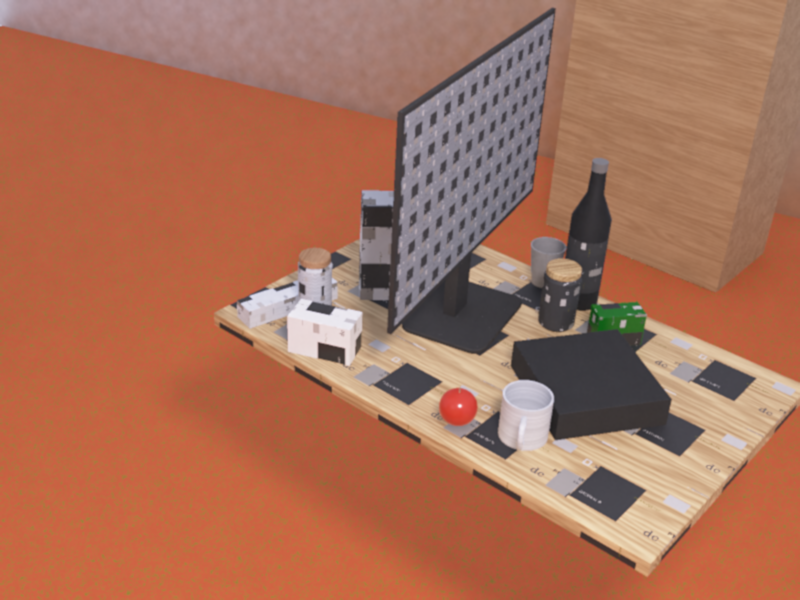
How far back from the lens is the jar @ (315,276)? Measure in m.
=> 1.9 m
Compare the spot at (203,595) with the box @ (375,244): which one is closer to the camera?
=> the box @ (375,244)
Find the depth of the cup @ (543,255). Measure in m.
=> 2.1 m
